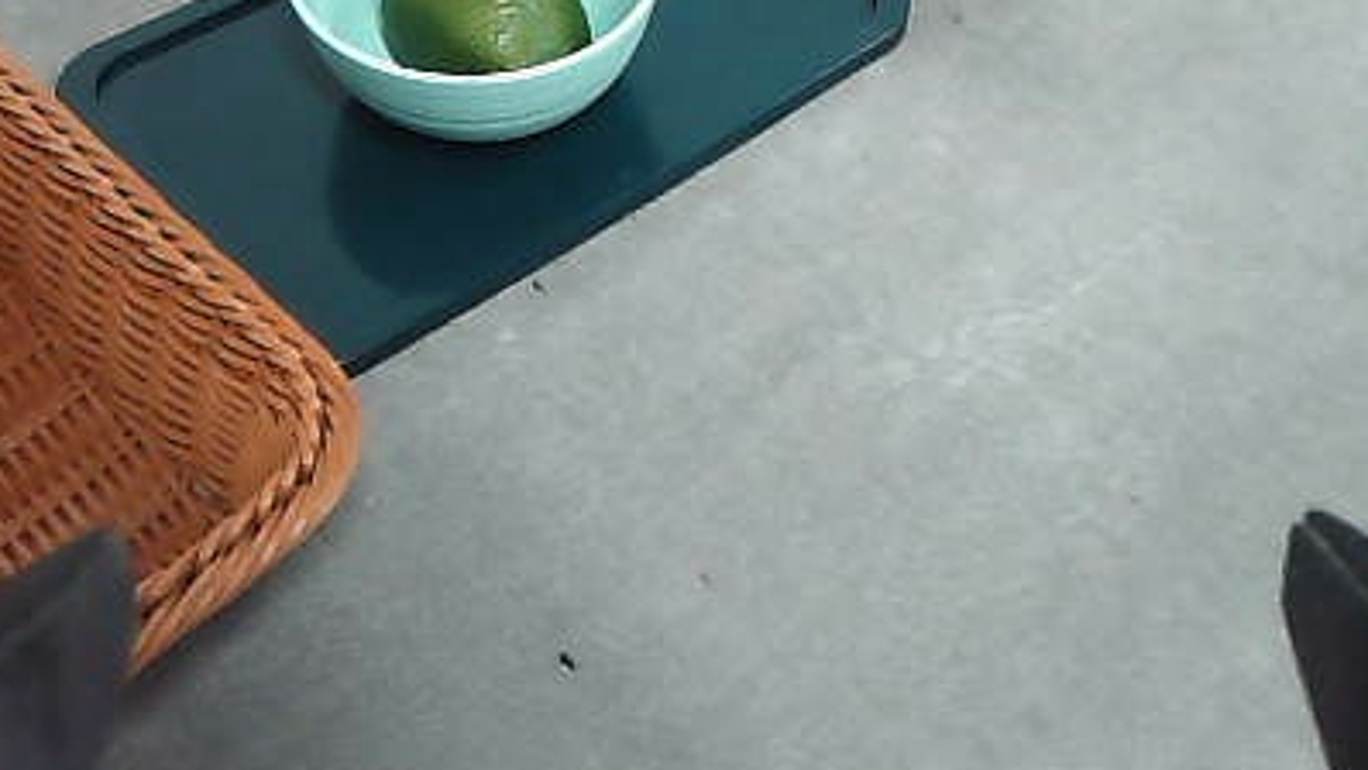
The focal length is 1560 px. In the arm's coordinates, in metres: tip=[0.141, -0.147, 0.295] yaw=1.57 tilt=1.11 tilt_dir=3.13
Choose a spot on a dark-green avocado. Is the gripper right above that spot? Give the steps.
Dark-green avocado: at (486, 1)
Going straight down, the gripper lands: below the picture
Error right in the picture ≈ -0.068 m
Error up in the picture ≈ 0.314 m
Picture right, in the arm's axes = (cos(yaw), sin(yaw)) = (cos(1.57), sin(1.57)) = (0.001, 1.000)
Picture up, in the arm's axes = (-sin(yaw), cos(yaw)) = (-1.000, 0.001)
Move = error right × picture right + error up × picture up = -0.068 × (0.001, 1.000) + 0.314 × (-1.000, 0.001) = (-0.314, -0.068) m
New position = tip + move = (0.141, -0.147) + (-0.314, -0.068) = (-0.173, -0.215) m
Distance to move = √((-0.314)² + (-0.068)²) = 0.321 m
Lined up (within 0.02 m)? 0.321 ≥ 0.02, so no
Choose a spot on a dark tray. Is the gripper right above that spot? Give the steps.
Dark tray: at (764, 18)
Going straight down, the gripper lands: below the picture
Error right in the picture ≈ 0.022 m
Error up in the picture ≈ 0.361 m
Picture right, in the arm's axes = (cos(yaw), sin(yaw)) = (cos(1.57), sin(1.57)) = (0.001, 1.000)
Picture up, in the arm's axes = (-sin(yaw), cos(yaw)) = (-1.000, 0.001)
Move = error right × picture right + error up × picture up = 0.022 × (0.001, 1.000) + 0.361 × (-1.000, 0.001) = (-0.361, 0.022) m
New position = tip + move = (0.141, -0.147) + (-0.361, 0.022) = (-0.220, -0.125) m
Distance to move = √((-0.361)² + 0.022²) = 0.362 m
Lined up (within 0.02 m)? 0.362 ≥ 0.02, so no
